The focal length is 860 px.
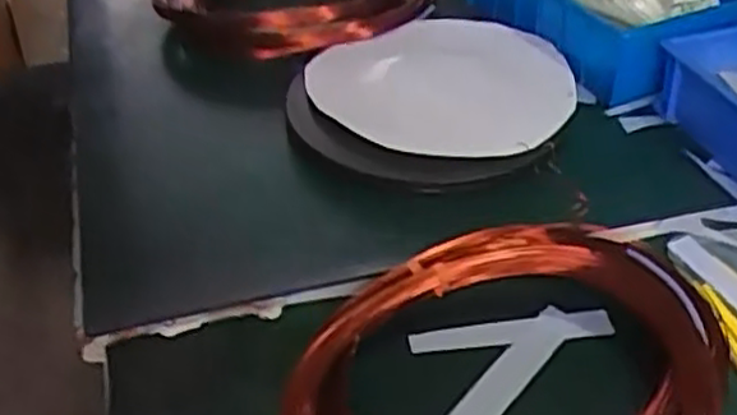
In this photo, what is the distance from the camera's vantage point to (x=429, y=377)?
0.457m

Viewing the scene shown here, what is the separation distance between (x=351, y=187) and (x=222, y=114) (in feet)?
0.535

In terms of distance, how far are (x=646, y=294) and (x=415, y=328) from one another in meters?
0.126

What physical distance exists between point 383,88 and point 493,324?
24.6cm

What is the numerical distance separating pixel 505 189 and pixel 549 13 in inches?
6.94

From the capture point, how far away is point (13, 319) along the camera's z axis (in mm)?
1666

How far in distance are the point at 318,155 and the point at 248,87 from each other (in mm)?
128

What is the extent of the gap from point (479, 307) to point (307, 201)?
141 millimetres

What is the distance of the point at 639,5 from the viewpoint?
2.144ft

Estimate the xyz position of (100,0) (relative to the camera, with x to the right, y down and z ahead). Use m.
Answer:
(-0.253, -0.195, 0.814)

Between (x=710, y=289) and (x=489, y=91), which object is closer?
(x=710, y=289)

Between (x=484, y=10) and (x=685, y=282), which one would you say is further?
(x=484, y=10)

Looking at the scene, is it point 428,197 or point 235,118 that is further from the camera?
point 235,118

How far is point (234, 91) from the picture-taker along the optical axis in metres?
0.673

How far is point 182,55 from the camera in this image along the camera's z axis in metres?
0.732

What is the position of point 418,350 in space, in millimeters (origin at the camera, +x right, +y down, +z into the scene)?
(26, 76, 457)

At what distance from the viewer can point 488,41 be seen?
67.3cm

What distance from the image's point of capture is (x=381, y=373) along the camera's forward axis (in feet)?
1.486

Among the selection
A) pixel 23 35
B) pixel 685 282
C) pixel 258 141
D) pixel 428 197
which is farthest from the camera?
pixel 23 35

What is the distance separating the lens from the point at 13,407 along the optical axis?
1.407 m

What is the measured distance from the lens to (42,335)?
5.339 ft

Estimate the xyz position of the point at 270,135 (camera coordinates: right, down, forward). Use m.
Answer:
(-0.069, -0.051, 0.609)

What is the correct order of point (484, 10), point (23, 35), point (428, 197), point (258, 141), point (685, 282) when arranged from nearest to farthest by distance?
point (685, 282) < point (428, 197) < point (258, 141) < point (484, 10) < point (23, 35)
